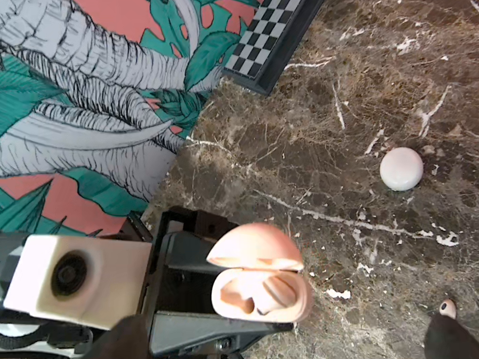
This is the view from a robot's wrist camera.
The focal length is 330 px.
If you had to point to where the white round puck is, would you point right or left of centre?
Right
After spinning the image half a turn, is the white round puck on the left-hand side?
Yes
